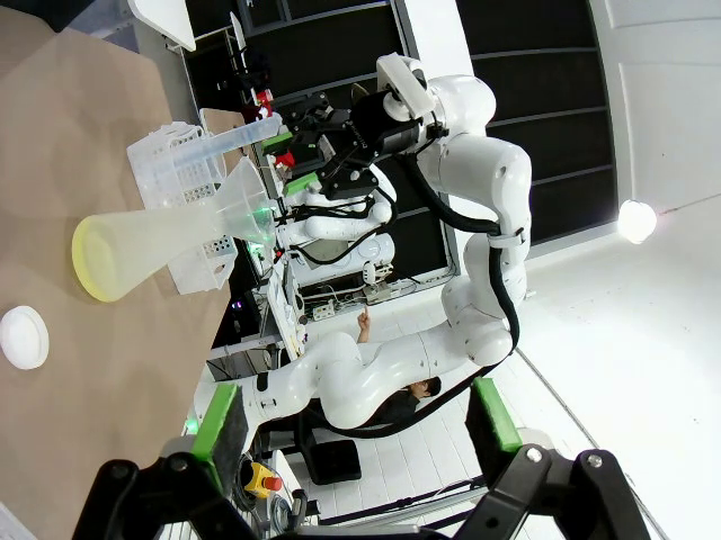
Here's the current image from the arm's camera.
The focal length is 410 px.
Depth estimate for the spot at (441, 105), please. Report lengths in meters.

Looks like 0.482 meters.

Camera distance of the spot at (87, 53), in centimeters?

Close to 44.8 centimeters.

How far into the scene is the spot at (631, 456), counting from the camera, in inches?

Roughly 84.4 inches.

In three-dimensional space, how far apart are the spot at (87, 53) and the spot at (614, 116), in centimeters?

About 557.8 centimeters, straight-line.

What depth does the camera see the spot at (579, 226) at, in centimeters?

488.7 centimeters or so.

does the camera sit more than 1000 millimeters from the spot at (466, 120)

nope

